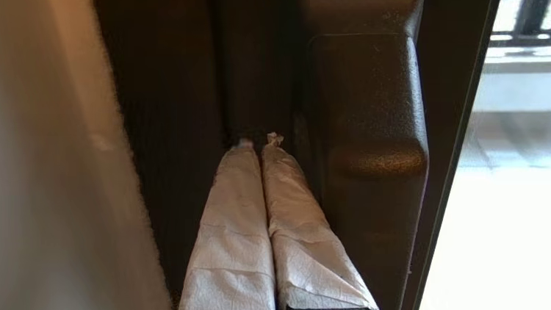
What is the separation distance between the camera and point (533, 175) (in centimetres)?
174.4

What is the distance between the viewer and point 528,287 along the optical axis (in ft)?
4.645

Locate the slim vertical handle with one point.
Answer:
[365,105]

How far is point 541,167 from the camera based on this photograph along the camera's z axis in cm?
176.9

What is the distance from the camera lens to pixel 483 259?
59.02 inches

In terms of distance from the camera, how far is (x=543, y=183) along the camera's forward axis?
1712mm
